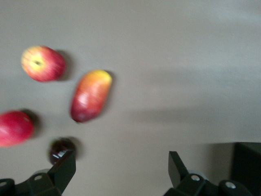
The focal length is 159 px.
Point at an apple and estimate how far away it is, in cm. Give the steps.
Position in the image: (43, 63)
Endpoints: (43, 46), (43, 81)
Apparent size = 81 - 46 = 35 px
Actual size ~ 6.6 cm
Depth = focal length * actual size / apparent size = 159 * 6.6 / 35 = 30.0 cm
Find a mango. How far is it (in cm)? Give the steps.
Position in the image: (90, 95)
Endpoints: (81, 122), (100, 69)
Apparent size = sqrt((100 - 81)**2 + (122 - 69)**2) = 56 px
Actual size ~ 11.4 cm
Depth = focal length * actual size / apparent size = 159 * 11.4 / 56 = 32.4 cm
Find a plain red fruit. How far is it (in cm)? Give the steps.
Position in the image: (14, 128)
Endpoints: (17, 110), (17, 144)
Apparent size = 144 - 110 = 34 px
Actual size ~ 7.0 cm
Depth = focal length * actual size / apparent size = 159 * 7.0 / 34 = 32.7 cm
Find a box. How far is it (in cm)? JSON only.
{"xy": [249, 163], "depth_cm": 33.3}
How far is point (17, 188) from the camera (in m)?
0.10
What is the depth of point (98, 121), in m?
0.37
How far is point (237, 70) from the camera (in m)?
0.35
